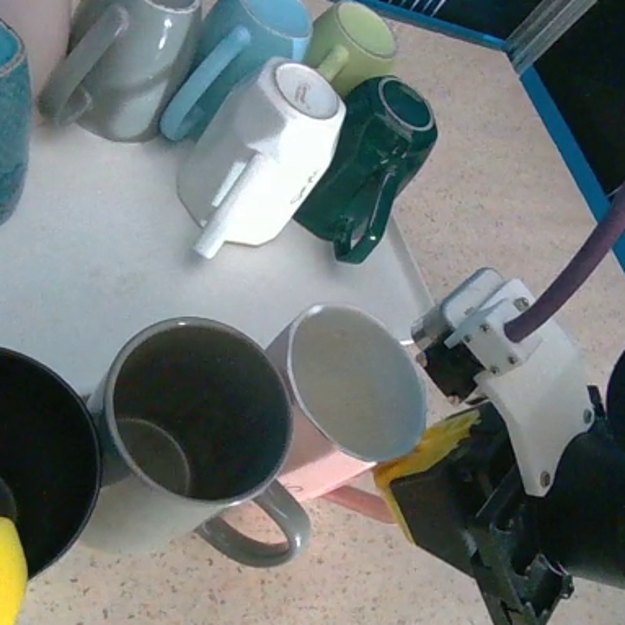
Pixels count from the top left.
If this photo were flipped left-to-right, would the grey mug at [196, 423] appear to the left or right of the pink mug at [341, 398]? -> right
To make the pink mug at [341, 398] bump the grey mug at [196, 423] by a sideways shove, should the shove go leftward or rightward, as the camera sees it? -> leftward
